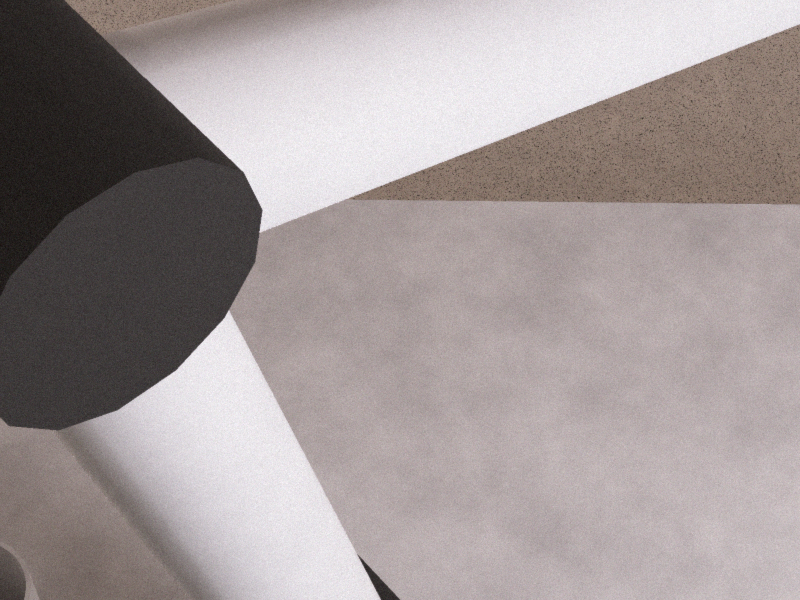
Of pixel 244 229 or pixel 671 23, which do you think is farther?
pixel 671 23

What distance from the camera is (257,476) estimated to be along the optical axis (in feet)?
2.352

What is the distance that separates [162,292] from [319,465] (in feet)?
2.342

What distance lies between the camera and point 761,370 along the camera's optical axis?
130.1 centimetres

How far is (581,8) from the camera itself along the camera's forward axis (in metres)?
0.705

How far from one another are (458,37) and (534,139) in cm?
157.8

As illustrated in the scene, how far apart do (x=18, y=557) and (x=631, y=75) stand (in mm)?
553

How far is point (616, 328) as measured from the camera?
4.341 ft

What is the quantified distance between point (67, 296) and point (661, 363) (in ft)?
2.744

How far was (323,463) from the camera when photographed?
49.49 inches

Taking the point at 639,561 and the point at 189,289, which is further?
the point at 639,561

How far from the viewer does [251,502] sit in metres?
0.724

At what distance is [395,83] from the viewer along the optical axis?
630 millimetres

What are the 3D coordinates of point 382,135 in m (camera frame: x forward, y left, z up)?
(0.631, 0.006, 0.058)

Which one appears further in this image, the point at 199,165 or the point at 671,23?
the point at 671,23

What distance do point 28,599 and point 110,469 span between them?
458 millimetres

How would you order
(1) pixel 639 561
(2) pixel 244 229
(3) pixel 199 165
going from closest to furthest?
(3) pixel 199 165 → (2) pixel 244 229 → (1) pixel 639 561

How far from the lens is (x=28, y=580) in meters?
1.104

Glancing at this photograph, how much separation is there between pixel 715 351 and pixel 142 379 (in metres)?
0.798

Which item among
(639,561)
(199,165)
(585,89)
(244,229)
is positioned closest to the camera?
(199,165)

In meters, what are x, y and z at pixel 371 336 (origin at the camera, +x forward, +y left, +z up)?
(1.320, 0.021, -0.027)

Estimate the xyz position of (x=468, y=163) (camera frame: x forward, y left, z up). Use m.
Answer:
(2.201, -0.084, 0.167)

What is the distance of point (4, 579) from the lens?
3.805ft
